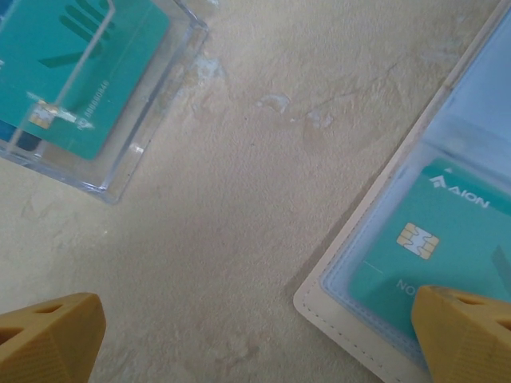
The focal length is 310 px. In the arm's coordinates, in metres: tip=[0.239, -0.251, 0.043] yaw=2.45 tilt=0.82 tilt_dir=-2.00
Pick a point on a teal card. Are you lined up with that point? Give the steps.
Teal card: pixel (445, 237)
Spot straight below the gripper: (273, 301)
Error right in the image: about 0.061 m
Error up in the image: about 0.021 m
Image right, in the arm's axes = (cos(yaw), sin(yaw)) = (cos(2.45), sin(2.45)) = (-0.770, 0.638)
Image up, in the arm's axes = (-sin(yaw), cos(yaw)) = (-0.638, -0.770)
Move = error right * image right + error up * image up = 0.061 * (-0.770, 0.638) + 0.021 * (-0.638, -0.770) = (-0.060, 0.023) m
Target = tip + move = (0.239, -0.251) + (-0.060, 0.023) = (0.179, -0.228) m
Length of the move = sqrt((-0.060)^2 + 0.023^2) = 0.064 m
Lined up (within 0.02 m)? 0.064 >= 0.02, so no
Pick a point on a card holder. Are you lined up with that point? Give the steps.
Card holder: pixel (429, 223)
Spot straight below the gripper: (273, 301)
Error right in the image: about 0.057 m
Error up in the image: about 0.025 m
Image right, in the arm's axes = (cos(yaw), sin(yaw)) = (cos(2.45), sin(2.45)) = (-0.770, 0.638)
Image up, in the arm's axes = (-sin(yaw), cos(yaw)) = (-0.638, -0.770)
Move = error right * image right + error up * image up = 0.057 * (-0.770, 0.638) + 0.025 * (-0.638, -0.770) = (-0.060, 0.017) m
Target = tip + move = (0.239, -0.251) + (-0.060, 0.017) = (0.179, -0.234) m
Length of the move = sqrt((-0.060)^2 + 0.017^2) = 0.062 m
Lined up (within 0.02 m)? 0.062 >= 0.02, so no
